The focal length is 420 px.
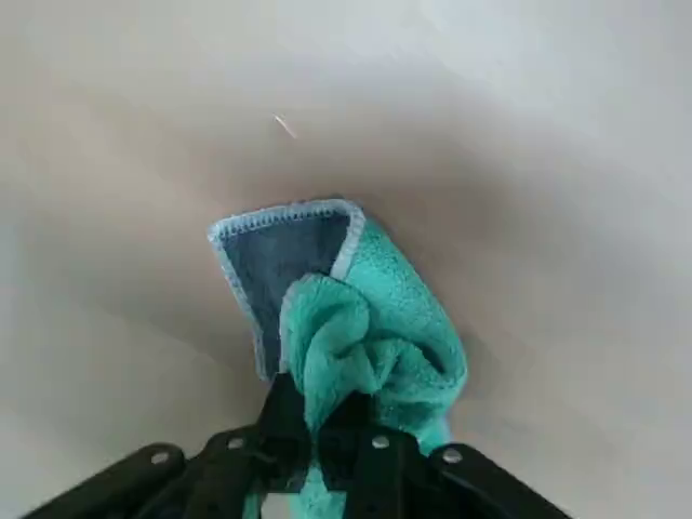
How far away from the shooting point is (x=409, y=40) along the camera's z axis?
126 mm

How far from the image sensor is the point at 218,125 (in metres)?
0.14

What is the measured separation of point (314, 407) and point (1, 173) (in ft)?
0.51

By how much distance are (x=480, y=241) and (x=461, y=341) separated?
41 mm

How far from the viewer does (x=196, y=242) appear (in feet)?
0.53

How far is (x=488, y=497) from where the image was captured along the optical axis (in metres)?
0.08

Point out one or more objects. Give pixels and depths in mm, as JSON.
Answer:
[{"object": "cloth", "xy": [357, 325], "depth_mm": 137}]

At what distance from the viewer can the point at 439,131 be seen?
0.440 feet

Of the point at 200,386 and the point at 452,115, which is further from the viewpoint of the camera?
the point at 200,386

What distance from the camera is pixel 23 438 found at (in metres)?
0.22

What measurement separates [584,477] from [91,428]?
236mm

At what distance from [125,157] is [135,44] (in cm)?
3.9

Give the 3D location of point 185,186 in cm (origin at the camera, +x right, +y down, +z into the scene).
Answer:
(-6.1, -2.9, 15.5)

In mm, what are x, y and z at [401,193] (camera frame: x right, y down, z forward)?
(18, -24, 143)

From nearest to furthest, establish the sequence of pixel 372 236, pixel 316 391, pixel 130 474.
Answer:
1. pixel 130 474
2. pixel 316 391
3. pixel 372 236

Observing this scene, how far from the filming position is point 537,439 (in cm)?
17.4

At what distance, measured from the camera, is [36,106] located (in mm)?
152

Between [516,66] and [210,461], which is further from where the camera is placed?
[516,66]
